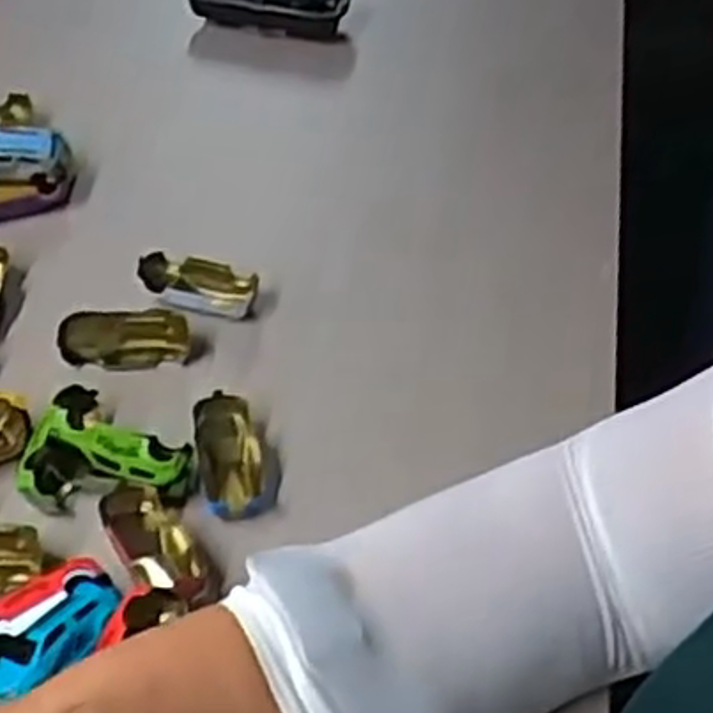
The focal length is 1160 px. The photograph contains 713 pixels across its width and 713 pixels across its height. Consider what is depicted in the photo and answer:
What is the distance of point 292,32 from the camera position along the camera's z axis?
77.3cm

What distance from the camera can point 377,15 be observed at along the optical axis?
79.9 cm

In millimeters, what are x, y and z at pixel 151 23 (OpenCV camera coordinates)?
(-139, -225, 788)

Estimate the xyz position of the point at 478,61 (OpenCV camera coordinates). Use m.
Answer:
(0.080, -0.193, 0.762)

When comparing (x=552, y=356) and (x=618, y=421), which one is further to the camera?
(x=552, y=356)

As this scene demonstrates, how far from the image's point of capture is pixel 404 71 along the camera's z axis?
2.520 ft

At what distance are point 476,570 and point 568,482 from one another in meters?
0.051

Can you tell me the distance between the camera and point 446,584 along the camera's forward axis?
40.9 cm

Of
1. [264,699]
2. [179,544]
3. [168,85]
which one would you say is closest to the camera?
[264,699]

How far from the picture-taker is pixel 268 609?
0.381 meters

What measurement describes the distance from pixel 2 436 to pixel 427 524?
233mm

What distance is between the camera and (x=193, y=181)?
2.305 ft

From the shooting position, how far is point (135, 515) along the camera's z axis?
1.686 feet

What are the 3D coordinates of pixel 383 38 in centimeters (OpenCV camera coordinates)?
(1.8, -21.6, 79.2)

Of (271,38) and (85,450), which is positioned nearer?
(85,450)

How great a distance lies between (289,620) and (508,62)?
48.1 centimetres

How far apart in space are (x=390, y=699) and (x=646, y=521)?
11.2cm

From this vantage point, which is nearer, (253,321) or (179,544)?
(179,544)

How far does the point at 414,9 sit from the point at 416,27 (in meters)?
0.016

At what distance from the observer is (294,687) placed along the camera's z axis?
0.371 meters

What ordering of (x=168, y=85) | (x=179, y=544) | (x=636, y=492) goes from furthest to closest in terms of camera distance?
(x=168, y=85), (x=179, y=544), (x=636, y=492)

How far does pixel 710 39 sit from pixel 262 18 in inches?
29.44

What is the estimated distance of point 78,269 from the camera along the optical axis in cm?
64.4
